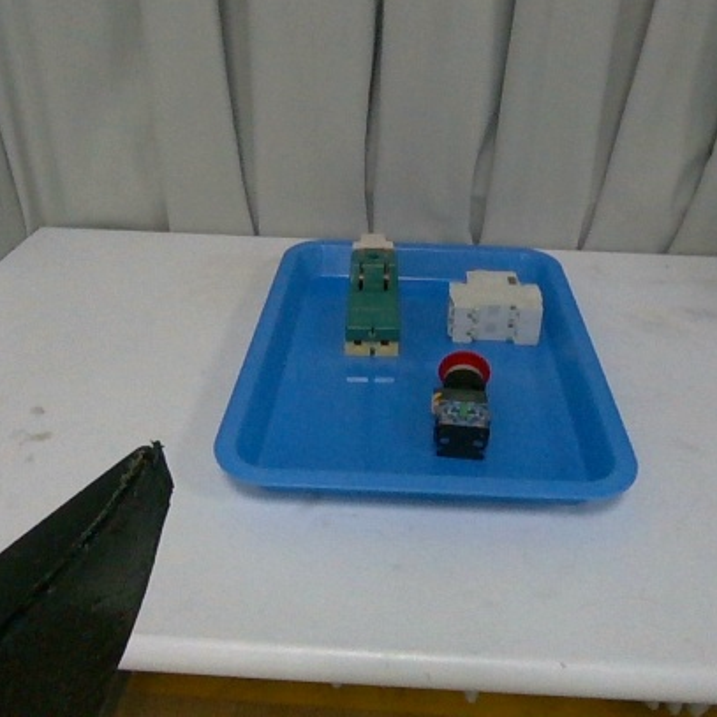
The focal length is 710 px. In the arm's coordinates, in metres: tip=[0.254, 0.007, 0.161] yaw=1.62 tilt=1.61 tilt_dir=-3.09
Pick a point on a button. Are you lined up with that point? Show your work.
Button: pixel (464, 409)
Spot straight below the gripper: below the picture
Error right in the picture ≈ 0.051 m
Error up in the picture ≈ 0.300 m
Picture right, in the arm's axes = (cos(yaw), sin(yaw)) = (cos(1.62), sin(1.62)) = (-0.049, 0.999)
Picture up, in the arm's axes = (-sin(yaw), cos(yaw)) = (-0.999, -0.049)
Move = error right × picture right + error up × picture up = 0.051 × (-0.049, 0.999) + 0.300 × (-0.999, -0.049) = (-0.302, 0.036) m
New position = tip + move = (0.254, 0.007) + (-0.302, 0.036) = (-0.048, 0.043) m
Length of the move = √((-0.302)² + 0.036²) = 0.304 m
Lined up (within 0.02 m)? 0.304 ≥ 0.02, so no
